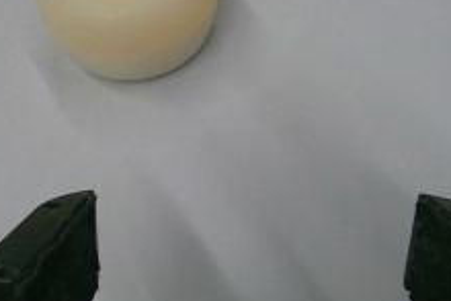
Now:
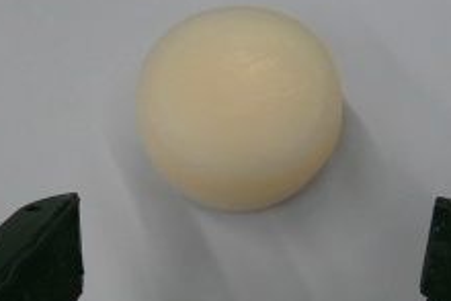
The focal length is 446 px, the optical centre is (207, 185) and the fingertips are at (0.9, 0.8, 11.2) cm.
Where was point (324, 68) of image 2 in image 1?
out of view
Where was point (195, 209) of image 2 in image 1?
[102, 85]
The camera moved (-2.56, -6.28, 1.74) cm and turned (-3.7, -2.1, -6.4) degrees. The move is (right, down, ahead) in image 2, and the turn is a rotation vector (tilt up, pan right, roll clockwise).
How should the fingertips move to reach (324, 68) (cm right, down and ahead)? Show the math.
Same point in image 1: out of view, so can't triangulate
Depth ≈ 13.3 cm
Right of the camera = (x - centre x) · depth / focal length = (324 - 207) · 13.3 / 446 = 3.5 cm
Down from the camera = (y - centre y) · depth / focal length = (68 - 185) · 13.3 / 446 = -3.5 cm
From the fingertips = (right, down, depth) - fingertips = (3.5, -3.5, 13.3) - (0.9, 0.8, 11.2) = (2.6, -4.3, 2.1) cm
Between the fingers? no
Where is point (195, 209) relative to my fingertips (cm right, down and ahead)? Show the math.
Same point in image 1: (102, 85)
Lens distortion: small
With the camera's turn undone = (102, 85) rotated by (3.7, 2.1, 6.4) degrees = (131, 45)
Shift in y = 45 - 209 = -164 px
Pixels from centre = 45 - 185 = -140 px
Depth = (focal length · move down - pixels from centre · move ahead) / shift = (446 · (-6.28) - (-140) · 1.74) / (-164) = (-2800.88 - (-243.6)) / (-164) = -2557.28 / (-164) = 15.6 cm
Right of the camera = (x - centre x) · depth / focal length = (195 - 207) · 15.6 / 446 = -0.4 cm
Down from the camera = (y - centre y) · depth / focal length = (209 - 185) · 15.6 / 446 = 0.8 cm
From the fingertips = (right, down, depth) - fingertips = (-0.4, 0.8, 15.6) - (0.9, 0.8, 11.2) = (-1.3, 0.0, 4.4) cm
Between the fingers? no
